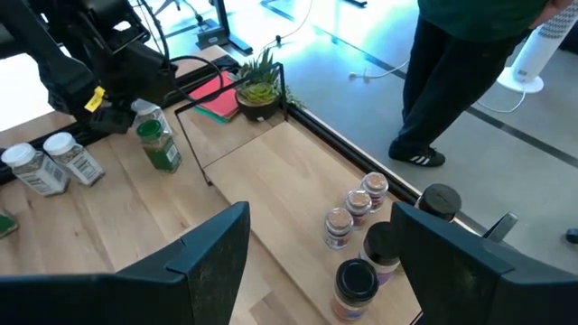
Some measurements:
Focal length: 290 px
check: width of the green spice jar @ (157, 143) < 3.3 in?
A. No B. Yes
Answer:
B. Yes
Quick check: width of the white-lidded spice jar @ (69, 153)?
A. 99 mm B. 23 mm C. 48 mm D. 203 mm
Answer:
C. 48 mm
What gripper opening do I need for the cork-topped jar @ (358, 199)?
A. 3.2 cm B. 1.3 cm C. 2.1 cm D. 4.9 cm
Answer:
A. 3.2 cm
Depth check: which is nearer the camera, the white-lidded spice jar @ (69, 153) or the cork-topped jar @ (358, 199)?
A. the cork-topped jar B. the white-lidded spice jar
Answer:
A. the cork-topped jar
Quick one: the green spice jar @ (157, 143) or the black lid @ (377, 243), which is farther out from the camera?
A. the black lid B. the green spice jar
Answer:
B. the green spice jar
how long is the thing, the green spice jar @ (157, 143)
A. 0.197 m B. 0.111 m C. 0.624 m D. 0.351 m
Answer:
B. 0.111 m
